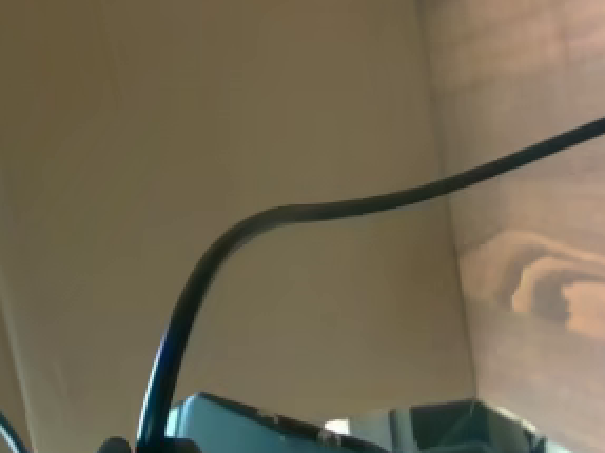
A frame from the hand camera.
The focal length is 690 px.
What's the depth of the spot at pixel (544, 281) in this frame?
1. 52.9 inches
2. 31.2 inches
2.
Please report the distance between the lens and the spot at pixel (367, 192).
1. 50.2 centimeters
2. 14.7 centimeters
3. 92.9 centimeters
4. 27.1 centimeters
3.
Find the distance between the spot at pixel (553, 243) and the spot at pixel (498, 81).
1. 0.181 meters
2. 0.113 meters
1.
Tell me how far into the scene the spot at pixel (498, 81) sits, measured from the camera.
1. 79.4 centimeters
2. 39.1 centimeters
1.
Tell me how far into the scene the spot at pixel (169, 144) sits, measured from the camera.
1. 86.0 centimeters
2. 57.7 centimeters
1.
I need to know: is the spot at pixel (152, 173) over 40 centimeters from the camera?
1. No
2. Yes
2.
